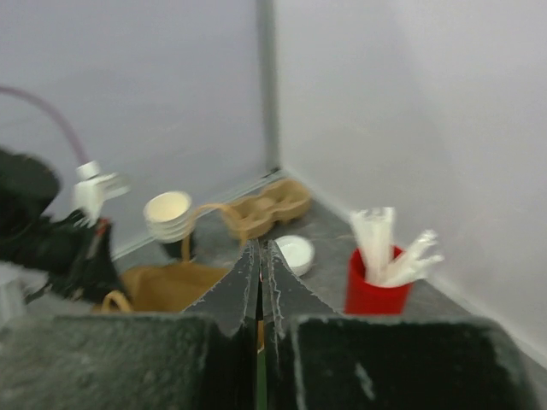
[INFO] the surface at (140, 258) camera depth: 33.7 in
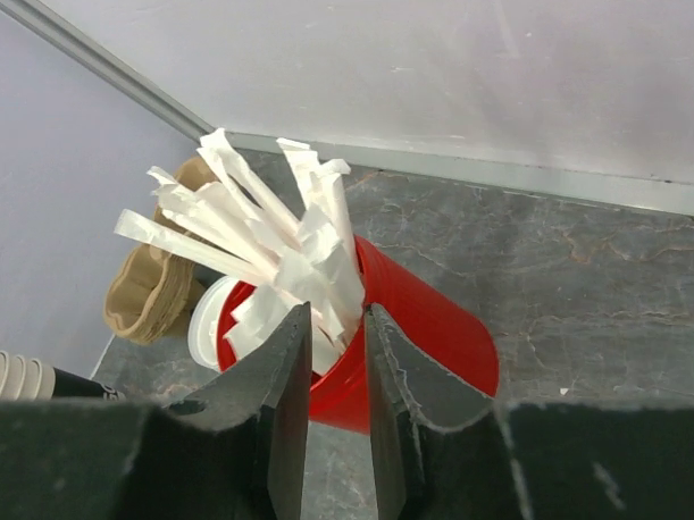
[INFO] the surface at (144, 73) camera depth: 25.5 in
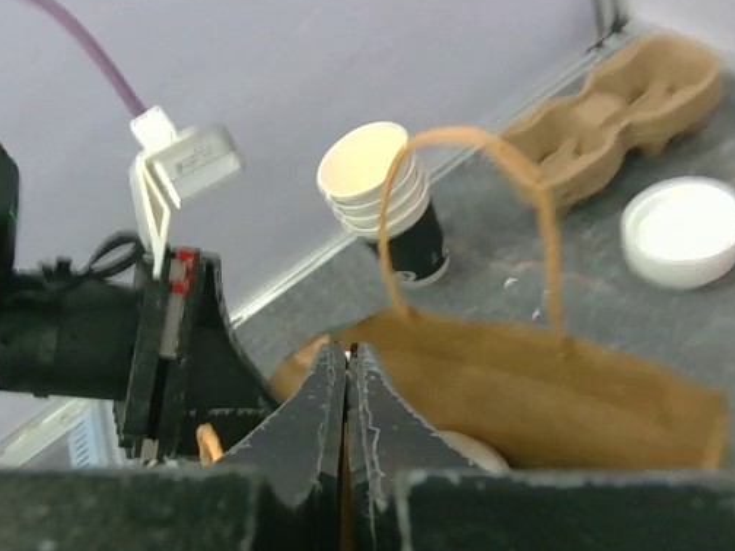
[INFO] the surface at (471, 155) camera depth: 29.6 in
